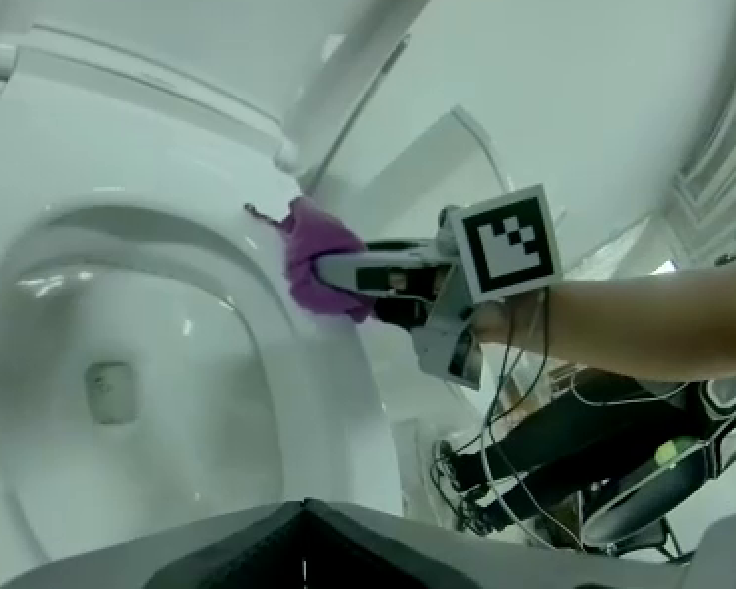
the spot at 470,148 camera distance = 24.1 in
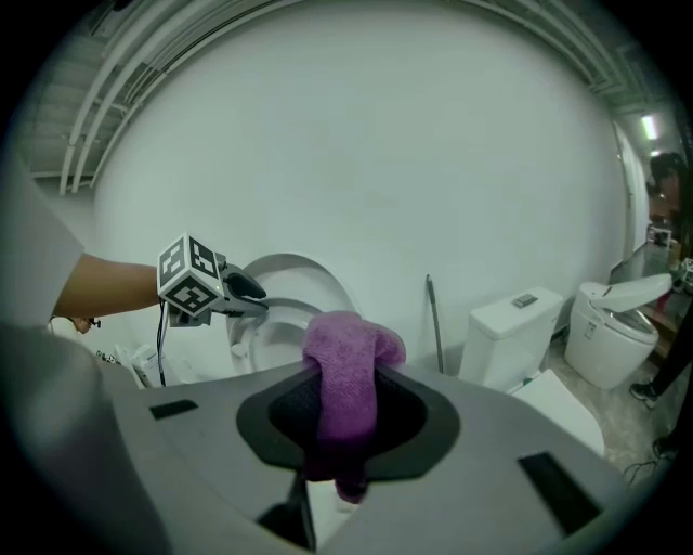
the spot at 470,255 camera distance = 24.7 in
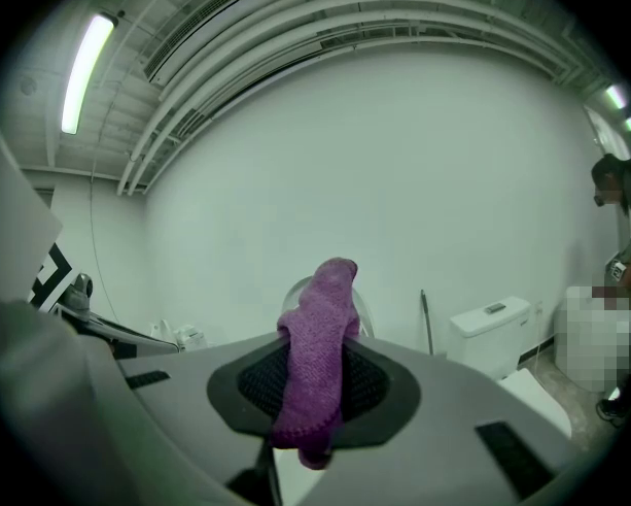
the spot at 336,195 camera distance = 34.3 in
